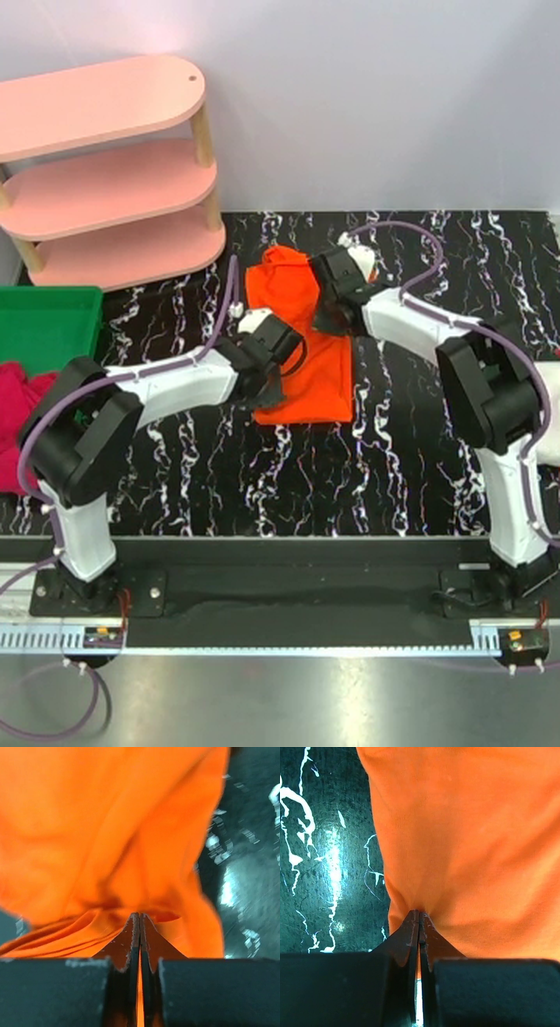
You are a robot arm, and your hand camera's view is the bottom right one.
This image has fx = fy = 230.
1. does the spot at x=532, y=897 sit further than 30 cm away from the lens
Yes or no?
No.
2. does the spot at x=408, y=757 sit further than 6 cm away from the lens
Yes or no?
Yes.
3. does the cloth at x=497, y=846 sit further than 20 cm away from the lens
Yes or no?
No.
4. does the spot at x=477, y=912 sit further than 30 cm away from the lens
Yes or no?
No.
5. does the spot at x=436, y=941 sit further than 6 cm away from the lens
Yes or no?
Yes.
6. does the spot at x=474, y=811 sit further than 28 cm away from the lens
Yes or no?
No.
